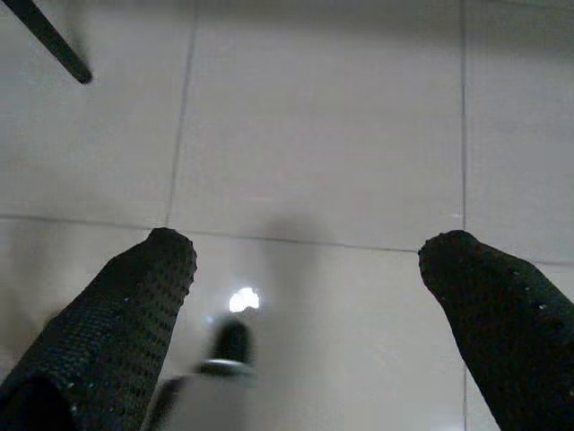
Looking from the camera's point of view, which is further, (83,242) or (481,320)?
(83,242)

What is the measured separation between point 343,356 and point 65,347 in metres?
0.622

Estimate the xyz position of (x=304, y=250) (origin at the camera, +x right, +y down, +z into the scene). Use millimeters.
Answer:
(34, 69, 647)

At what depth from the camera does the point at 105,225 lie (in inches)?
25.68

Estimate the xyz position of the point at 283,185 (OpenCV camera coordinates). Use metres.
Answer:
(-0.003, -0.049, 0.664)

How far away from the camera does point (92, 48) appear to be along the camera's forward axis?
699 mm

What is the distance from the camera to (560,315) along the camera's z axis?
60 millimetres

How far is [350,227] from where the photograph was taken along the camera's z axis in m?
0.656

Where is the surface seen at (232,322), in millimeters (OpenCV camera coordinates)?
(-90, 190, 623)

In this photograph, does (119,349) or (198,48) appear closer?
(119,349)

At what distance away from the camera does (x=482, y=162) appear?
2.260 feet

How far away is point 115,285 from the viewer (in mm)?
69

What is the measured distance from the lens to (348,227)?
0.656m

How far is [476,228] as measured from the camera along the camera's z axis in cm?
66.5

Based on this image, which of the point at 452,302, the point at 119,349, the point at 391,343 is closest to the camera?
the point at 119,349

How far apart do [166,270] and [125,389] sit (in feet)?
0.087

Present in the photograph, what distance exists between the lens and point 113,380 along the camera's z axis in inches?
2.44

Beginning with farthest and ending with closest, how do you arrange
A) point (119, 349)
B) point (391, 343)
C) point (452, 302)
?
point (391, 343), point (452, 302), point (119, 349)

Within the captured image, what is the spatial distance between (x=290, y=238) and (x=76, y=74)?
501 millimetres

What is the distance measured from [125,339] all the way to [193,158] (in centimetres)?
63.3

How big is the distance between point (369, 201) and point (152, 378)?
2.029 ft

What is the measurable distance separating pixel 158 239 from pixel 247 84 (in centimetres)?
65.4

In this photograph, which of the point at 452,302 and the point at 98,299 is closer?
the point at 98,299
